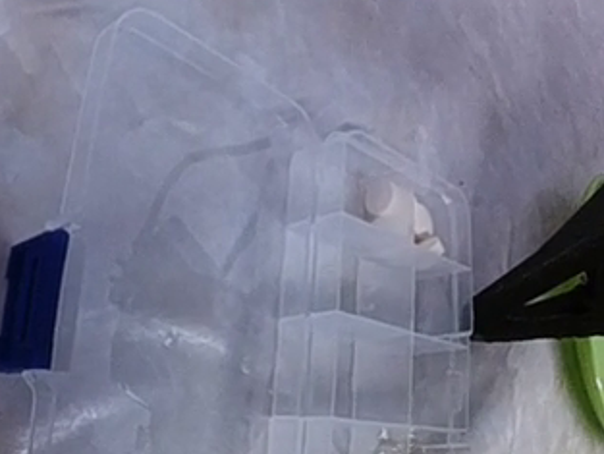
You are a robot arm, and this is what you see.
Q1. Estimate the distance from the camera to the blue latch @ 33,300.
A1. Maybe 113 millimeters.

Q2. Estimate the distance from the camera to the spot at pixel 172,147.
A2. Maybe 161 millimeters.

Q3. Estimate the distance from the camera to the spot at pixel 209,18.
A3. Maybe 178 millimeters.

